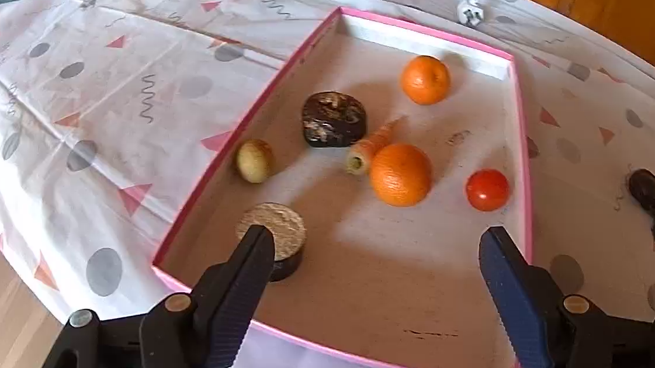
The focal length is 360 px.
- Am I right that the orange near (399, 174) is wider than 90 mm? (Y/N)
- N
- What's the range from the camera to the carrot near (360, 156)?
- 222 mm
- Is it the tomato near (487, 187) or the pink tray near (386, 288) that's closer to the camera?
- the pink tray
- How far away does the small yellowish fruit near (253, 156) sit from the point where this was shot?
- 206 mm
